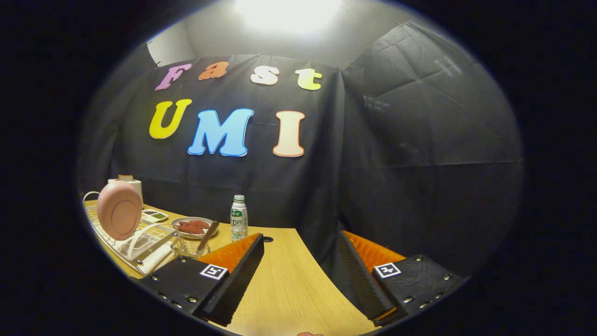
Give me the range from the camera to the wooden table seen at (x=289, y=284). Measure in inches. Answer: From the lens, the wooden table seen at (x=289, y=284) is about 9.7 in away.
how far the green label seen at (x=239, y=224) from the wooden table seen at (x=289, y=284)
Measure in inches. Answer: The segment joining the green label seen at (x=239, y=224) and the wooden table seen at (x=289, y=284) has a length of 11.5 in.
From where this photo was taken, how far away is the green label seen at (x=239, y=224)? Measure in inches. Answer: The picture puts the green label seen at (x=239, y=224) at a depth of 17.9 in.
